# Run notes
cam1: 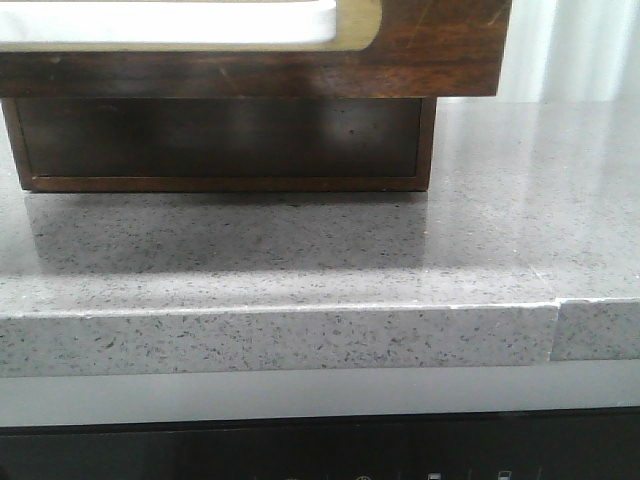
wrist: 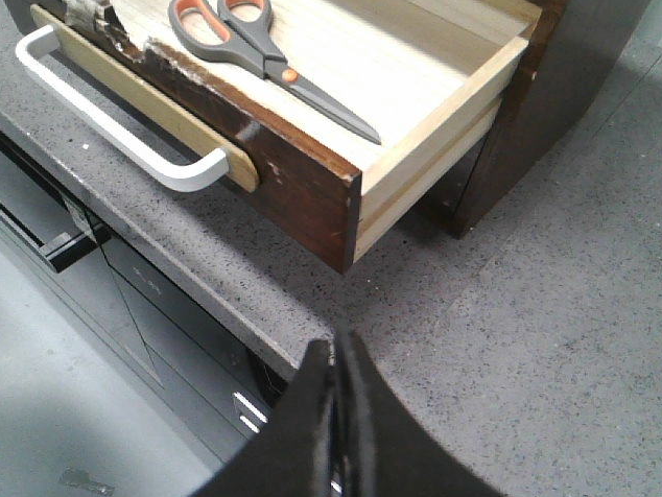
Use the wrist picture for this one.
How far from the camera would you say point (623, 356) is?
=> approx. 379 mm
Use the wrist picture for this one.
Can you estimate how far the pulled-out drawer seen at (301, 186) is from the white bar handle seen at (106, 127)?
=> approx. 118 mm
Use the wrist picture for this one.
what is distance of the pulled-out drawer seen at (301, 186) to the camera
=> approx. 239 mm
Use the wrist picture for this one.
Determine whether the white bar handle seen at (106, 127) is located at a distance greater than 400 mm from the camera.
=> no
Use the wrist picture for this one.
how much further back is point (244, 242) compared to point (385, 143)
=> approx. 89 mm
